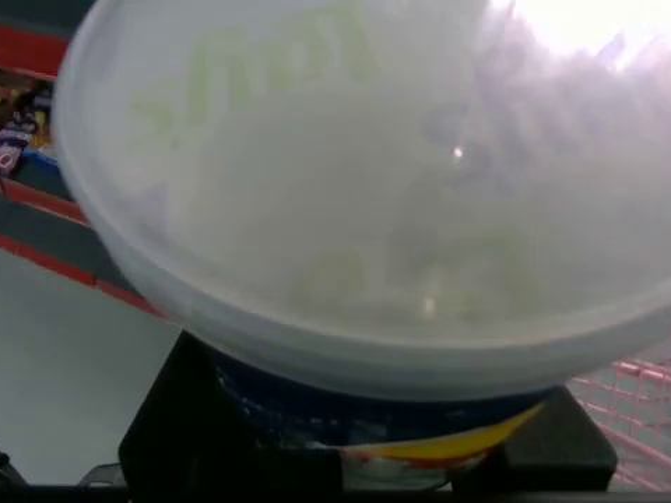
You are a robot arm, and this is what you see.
From where the picture was taken, point (x=122, y=365) is about 3.9 feet away.
From where the picture was taken, point (x=118, y=391) is about 3.9 feet away.
Point (x=58, y=326) lies at roughly 4.1 feet from the camera.
The camera sees point (x=16, y=261) at a depth of 4.4 feet.
Measured in 3D, the distance from point (x=122, y=365) to point (x=109, y=439) is 0.6 feet.
Point (x=158, y=327) lies at roughly 4.0 feet from the camera.
The distance from the camera to point (x=16, y=208) is 4.4 feet.
Point (x=109, y=439) is at a depth of 3.7 feet.
